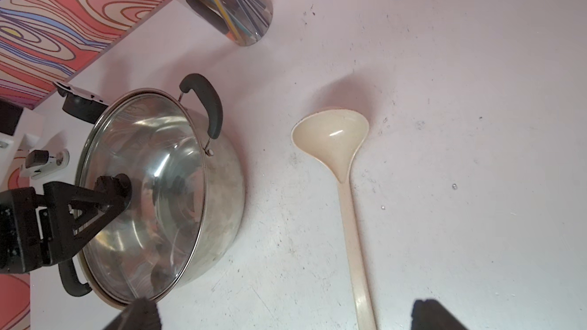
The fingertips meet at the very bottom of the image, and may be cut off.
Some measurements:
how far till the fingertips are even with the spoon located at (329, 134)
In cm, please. Approximately 28.1 centimetres.
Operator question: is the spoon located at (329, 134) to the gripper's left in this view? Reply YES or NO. NO.
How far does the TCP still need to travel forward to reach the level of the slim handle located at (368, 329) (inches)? Approximately 6.1 inches.
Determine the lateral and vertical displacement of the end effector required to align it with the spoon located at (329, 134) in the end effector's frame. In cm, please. 4.7 centimetres to the right, 6.6 centimetres down.
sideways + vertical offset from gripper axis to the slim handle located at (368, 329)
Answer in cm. 8.8 centimetres to the right, 23.8 centimetres down.
